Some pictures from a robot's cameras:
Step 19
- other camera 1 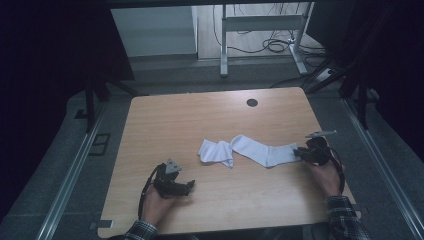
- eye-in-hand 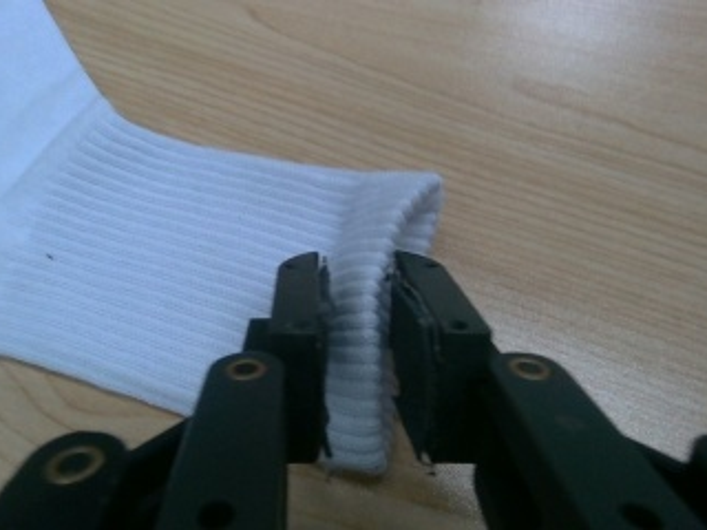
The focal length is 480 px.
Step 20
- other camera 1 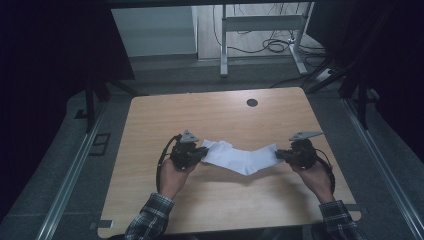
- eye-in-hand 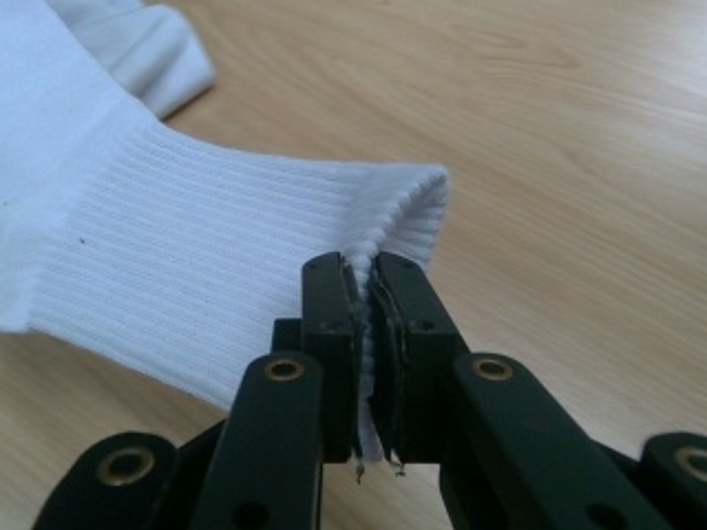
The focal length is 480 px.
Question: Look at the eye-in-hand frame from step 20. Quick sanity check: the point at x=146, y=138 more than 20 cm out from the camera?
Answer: nope

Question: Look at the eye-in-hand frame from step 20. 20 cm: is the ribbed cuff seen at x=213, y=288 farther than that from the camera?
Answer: nope

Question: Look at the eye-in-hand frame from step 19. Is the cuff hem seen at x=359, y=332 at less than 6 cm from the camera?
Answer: nope

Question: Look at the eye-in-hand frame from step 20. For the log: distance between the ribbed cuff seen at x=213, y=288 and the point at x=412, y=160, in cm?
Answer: Just about 12.4 cm.

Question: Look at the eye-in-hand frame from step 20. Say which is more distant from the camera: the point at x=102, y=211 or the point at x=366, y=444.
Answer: The point at x=102, y=211 is farther.

